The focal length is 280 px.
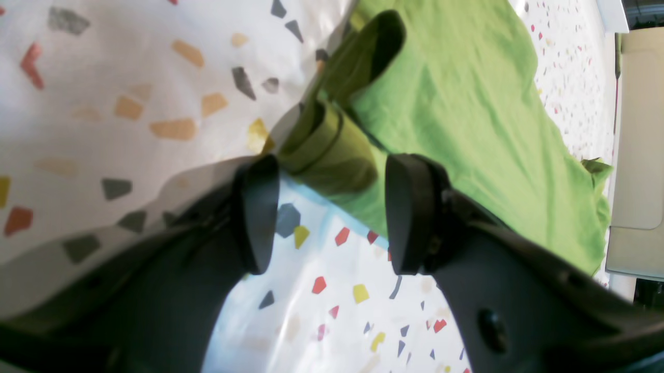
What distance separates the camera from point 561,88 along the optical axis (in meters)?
0.39

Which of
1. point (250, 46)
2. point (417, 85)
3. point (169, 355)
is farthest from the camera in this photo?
point (417, 85)

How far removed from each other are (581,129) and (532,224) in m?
0.29

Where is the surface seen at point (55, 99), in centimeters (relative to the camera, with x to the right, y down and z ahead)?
(-7.7, -2.5, 7.6)

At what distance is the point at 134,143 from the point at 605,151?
0.83 meters

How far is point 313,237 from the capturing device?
130 mm

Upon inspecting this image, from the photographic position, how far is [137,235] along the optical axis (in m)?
0.09

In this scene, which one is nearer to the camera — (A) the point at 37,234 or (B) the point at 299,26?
(A) the point at 37,234

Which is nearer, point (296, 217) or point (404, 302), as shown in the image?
point (296, 217)

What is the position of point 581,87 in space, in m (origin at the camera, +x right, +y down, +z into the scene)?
(0.416, -0.173, 0.474)

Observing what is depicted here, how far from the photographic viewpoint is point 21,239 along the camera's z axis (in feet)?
0.24

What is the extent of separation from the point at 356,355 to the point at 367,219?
73 mm

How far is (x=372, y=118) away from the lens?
0.14m

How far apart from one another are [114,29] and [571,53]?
1.906ft

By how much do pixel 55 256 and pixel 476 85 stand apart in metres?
0.26

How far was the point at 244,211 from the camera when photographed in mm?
80

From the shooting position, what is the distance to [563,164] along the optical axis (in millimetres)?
380

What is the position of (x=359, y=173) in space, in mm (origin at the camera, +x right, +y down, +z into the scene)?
(10, -7, 125)

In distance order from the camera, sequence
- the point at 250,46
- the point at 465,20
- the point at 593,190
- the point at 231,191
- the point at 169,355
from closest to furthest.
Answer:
the point at 169,355 → the point at 231,191 → the point at 250,46 → the point at 465,20 → the point at 593,190

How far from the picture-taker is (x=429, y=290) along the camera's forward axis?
7.48 inches

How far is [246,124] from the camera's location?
0.359 feet

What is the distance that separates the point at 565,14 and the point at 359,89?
0.48 metres

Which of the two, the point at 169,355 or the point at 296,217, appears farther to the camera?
the point at 296,217
